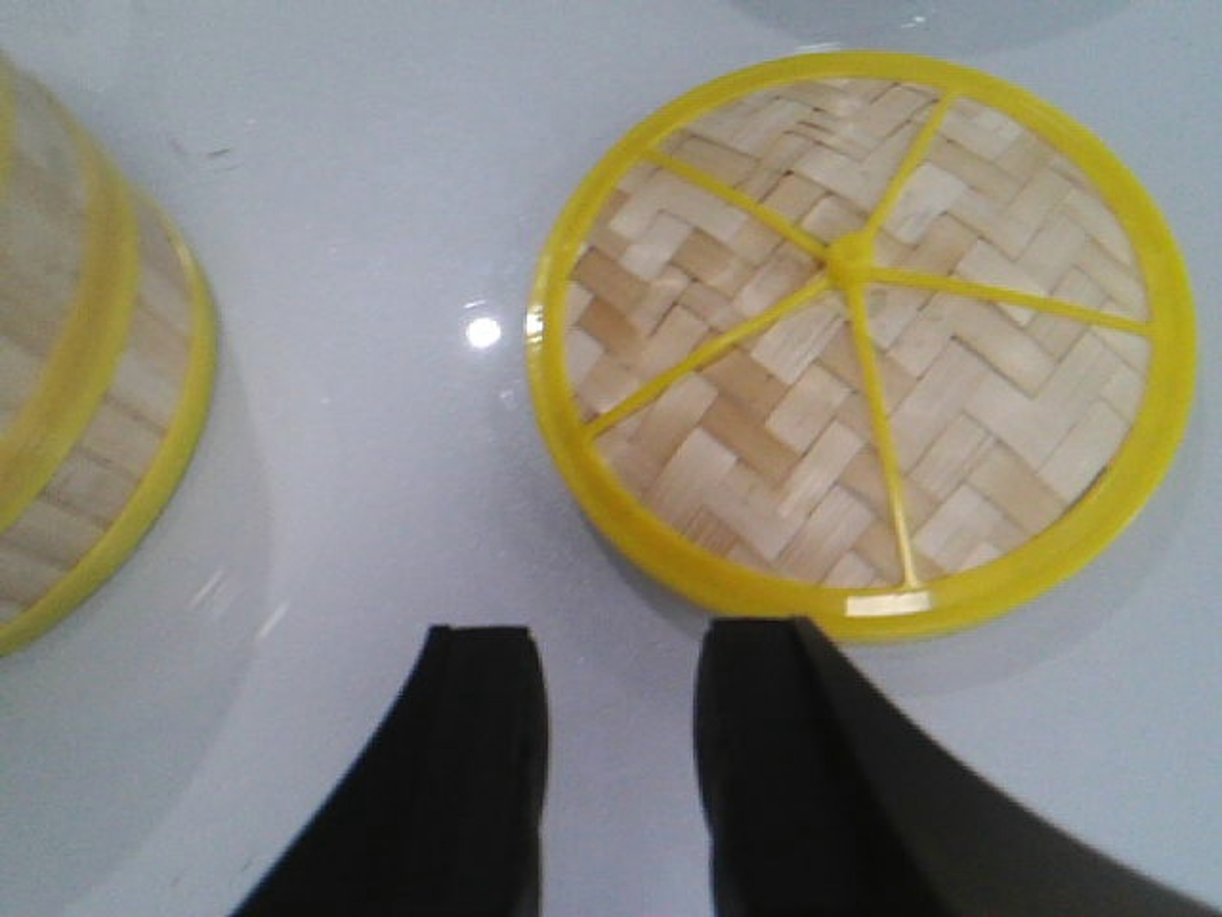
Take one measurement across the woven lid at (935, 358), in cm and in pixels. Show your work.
Actual span ≈ 21.6 cm
Endpoints: (540, 275), (1186, 411)
Apparent span = √((1186 - 540)² + (411 - 275)²) = 660 px
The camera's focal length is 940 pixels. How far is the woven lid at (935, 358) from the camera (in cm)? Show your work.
Distance from the camera = focal length · actual span / apparent span = 940 · 21.6 / 660 = 30.8 cm
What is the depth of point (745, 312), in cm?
30.8
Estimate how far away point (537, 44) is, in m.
0.413
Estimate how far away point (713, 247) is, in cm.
32.2
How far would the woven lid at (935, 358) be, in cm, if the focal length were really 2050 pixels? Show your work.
Distance from the camera = focal length · actual span / apparent span = 2050 · 21.6 / 660 = 67.1 cm
